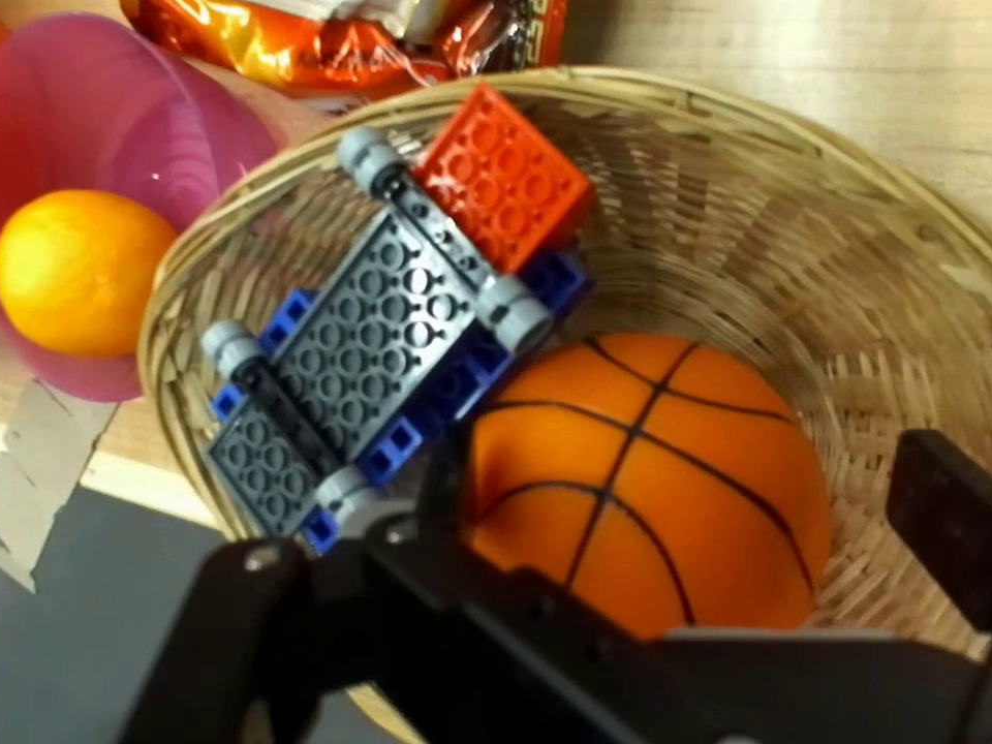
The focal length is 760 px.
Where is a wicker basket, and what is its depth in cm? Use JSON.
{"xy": [921, 206], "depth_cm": 13.1}
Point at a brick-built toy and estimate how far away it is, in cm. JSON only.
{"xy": [381, 331], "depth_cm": 15.7}
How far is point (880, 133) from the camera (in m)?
0.188
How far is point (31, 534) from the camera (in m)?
0.343
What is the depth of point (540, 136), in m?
0.146
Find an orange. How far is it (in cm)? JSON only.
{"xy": [82, 273], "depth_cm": 22.7}
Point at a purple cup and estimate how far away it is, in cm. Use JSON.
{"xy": [110, 113], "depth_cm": 25.7}
